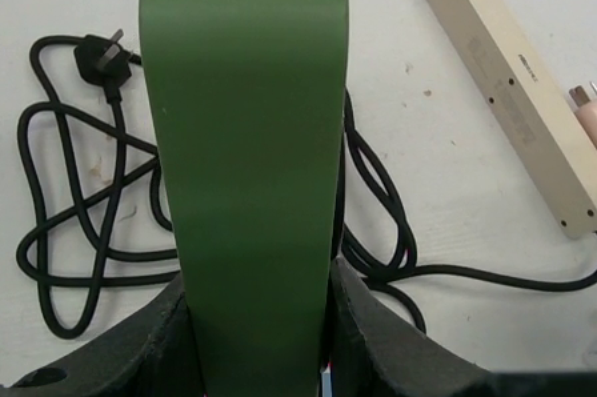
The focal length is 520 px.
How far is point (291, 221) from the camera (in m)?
0.094
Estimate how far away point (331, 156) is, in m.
0.085
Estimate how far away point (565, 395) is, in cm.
3.3
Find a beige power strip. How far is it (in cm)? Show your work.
Position in the image: (569, 173)
Endpoints: (492, 110), (549, 75)
Apparent size = sqrt((549 - 492)^2 + (110 - 75)^2) = 67 px
Actual size ≈ 5.0 cm
Distance = focal length * actual size / apparent size = 520 * 5.0 / 67 = 38.8 cm
